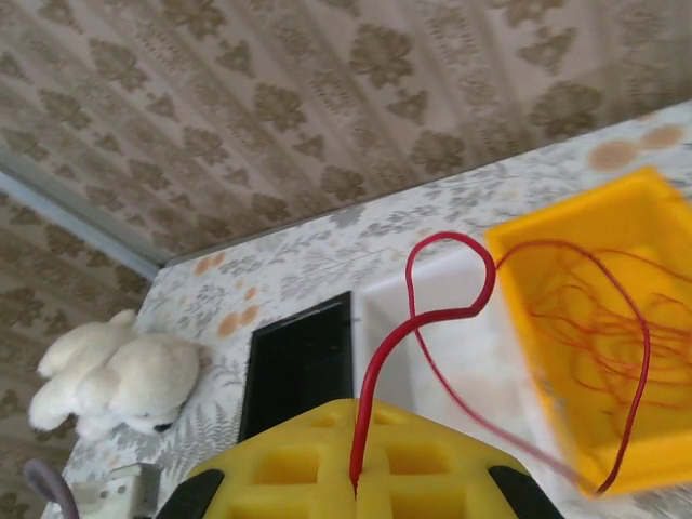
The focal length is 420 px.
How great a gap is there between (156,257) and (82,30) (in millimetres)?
482

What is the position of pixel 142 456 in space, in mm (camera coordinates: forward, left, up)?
(540, 268, -255)

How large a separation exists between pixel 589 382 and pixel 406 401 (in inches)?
5.60

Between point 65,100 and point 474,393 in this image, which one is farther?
point 65,100

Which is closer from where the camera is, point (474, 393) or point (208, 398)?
point (474, 393)

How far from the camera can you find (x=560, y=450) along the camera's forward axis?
239 millimetres

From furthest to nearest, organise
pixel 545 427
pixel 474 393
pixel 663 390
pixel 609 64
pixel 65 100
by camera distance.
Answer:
pixel 65 100 > pixel 609 64 > pixel 474 393 > pixel 663 390 > pixel 545 427

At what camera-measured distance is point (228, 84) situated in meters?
0.48

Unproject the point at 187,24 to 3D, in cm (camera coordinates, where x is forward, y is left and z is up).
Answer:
(43.2, 16.7, 24.3)

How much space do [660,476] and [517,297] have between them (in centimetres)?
12.0

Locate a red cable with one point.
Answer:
[378, 357]

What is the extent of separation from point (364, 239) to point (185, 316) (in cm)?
33.6

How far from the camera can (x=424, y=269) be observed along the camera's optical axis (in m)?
0.38

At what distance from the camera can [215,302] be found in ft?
2.11

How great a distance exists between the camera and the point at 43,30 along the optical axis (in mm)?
472

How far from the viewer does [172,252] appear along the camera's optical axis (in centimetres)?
84.9

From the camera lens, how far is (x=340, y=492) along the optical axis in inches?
2.27

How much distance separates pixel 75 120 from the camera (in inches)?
23.00
